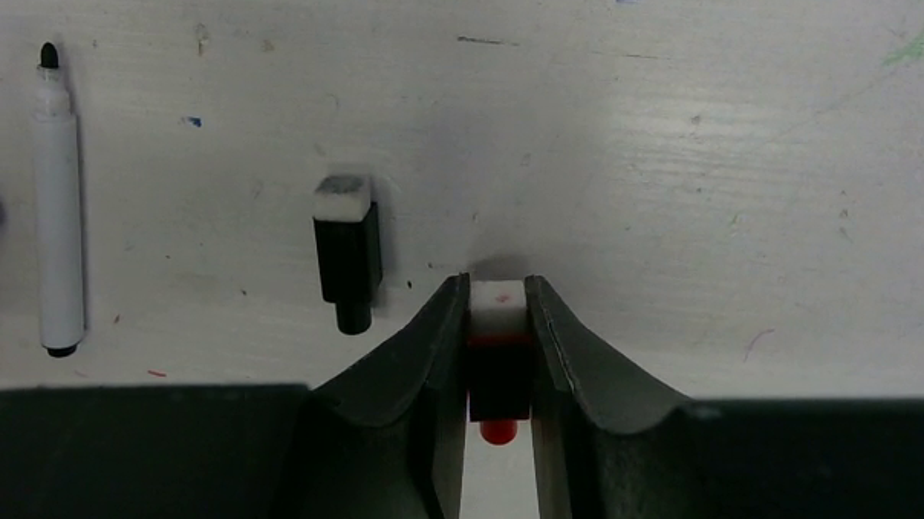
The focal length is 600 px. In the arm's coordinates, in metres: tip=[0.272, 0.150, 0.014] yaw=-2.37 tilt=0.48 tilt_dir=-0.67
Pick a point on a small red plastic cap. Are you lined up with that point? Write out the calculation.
Small red plastic cap: pixel (497, 430)
Spot straight below the gripper: (495, 263)
Error right in the picture ≈ 0.002 m
Error up in the picture ≈ -0.026 m
Picture right, in the arm's axes = (cos(yaw), sin(yaw)) = (cos(-2.37), sin(-2.37)) = (-0.717, -0.697)
Picture up, in the arm's axes = (-sin(yaw), cos(yaw)) = (0.697, -0.717)
Move = error right · picture right + error up · picture up = 0.002 · (-0.717, -0.697) + (-0.026) · (0.697, -0.717) = (-0.020, 0.017) m
New position = tip + move = (0.272, 0.150) + (-0.020, 0.017) = (0.252, 0.167) m
Distance to move = √((-0.020)² + 0.017²) = 0.026 m
Lined up (within 0.02 m)? 0.026 ≥ 0.02, so no
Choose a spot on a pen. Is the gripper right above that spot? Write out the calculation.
Pen: pixel (55, 127)
Spot straight below the gripper: (495, 263)
Error right in the picture ≈ -0.104 m
Error up in the picture ≈ 0.033 m
Picture right, in the arm's axes = (cos(yaw), sin(yaw)) = (cos(-2.37), sin(-2.37)) = (-0.717, -0.697)
Picture up, in the arm's axes = (-sin(yaw), cos(yaw)) = (0.697, -0.717)
Move = error right · picture right + error up · picture up = -0.104 · (-0.717, -0.697) + 0.033 · (0.697, -0.717) = (0.098, 0.049) m
New position = tip + move = (0.272, 0.150) + (0.098, 0.049) = (0.370, 0.199) m
Distance to move = √(0.098² + 0.049²) = 0.110 m
Lined up (within 0.02 m)? 0.110 ≥ 0.02, so no
